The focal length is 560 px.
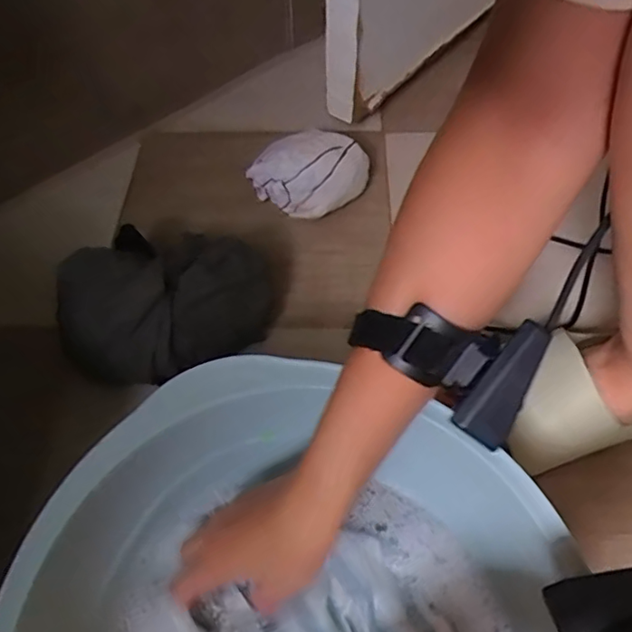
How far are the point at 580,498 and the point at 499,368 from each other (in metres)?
0.211

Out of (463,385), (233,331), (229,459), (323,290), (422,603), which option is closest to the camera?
(463,385)

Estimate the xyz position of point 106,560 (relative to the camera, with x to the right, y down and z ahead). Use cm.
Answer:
(-13.7, 16.0, 36.6)

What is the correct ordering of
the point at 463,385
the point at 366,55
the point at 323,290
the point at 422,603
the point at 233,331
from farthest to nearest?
1. the point at 366,55
2. the point at 323,290
3. the point at 233,331
4. the point at 422,603
5. the point at 463,385

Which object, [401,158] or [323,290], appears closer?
[323,290]

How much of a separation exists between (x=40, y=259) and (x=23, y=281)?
0.038 metres

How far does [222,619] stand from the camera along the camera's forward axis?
1.189ft

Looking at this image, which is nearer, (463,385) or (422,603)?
(463,385)

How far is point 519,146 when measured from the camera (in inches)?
10.09

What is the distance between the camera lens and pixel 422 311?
0.285 m

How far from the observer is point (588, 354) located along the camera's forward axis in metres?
0.427

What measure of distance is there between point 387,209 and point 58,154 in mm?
403

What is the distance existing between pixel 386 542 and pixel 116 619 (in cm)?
18.2

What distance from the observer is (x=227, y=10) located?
67.5 centimetres

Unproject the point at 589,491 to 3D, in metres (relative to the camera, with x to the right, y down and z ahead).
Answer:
(0.214, 0.137, 0.438)

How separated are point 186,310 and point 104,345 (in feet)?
0.232

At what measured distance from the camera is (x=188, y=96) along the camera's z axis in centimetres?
74.7

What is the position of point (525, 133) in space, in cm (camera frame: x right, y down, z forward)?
(9.5, -8.2, 25.3)

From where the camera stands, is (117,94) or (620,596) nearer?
(620,596)

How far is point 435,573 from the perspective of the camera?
14.56 inches

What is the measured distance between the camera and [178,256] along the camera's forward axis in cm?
45.8

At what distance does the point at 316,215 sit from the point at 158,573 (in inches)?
14.73

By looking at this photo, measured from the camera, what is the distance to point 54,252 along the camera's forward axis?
67.3 cm
